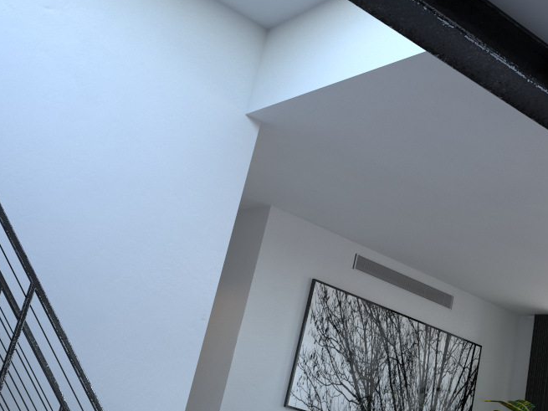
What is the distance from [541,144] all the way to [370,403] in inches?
158

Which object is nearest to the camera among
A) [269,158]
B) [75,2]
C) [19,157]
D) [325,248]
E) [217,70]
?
[19,157]

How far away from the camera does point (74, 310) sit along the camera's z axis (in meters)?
4.42

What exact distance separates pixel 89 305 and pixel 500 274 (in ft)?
15.5

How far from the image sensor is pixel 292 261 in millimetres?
7426

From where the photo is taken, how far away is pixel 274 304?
7253mm

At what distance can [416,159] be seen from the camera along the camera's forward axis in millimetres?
5345

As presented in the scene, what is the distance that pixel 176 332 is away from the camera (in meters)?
4.81

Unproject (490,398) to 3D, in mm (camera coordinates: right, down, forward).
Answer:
(2525, 2258, 8934)

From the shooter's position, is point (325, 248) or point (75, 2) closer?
point (75, 2)

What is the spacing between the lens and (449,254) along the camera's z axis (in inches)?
295

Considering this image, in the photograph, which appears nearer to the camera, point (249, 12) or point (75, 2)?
point (75, 2)

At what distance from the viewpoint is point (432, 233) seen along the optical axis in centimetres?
695

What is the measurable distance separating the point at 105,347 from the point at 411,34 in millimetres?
3775

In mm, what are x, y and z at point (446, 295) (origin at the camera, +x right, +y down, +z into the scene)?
(1992, 1046, 8795)

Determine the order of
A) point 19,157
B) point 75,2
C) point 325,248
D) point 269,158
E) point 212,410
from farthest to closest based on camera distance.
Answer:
1. point 325,248
2. point 212,410
3. point 269,158
4. point 75,2
5. point 19,157

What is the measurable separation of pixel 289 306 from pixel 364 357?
42.0 inches

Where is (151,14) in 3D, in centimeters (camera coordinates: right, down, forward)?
(-82, -128, 491)

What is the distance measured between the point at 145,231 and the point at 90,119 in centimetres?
79

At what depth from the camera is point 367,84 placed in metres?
4.41

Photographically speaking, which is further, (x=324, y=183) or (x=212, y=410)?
(x=212, y=410)

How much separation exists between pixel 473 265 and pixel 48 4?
5031 millimetres

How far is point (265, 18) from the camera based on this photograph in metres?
5.32
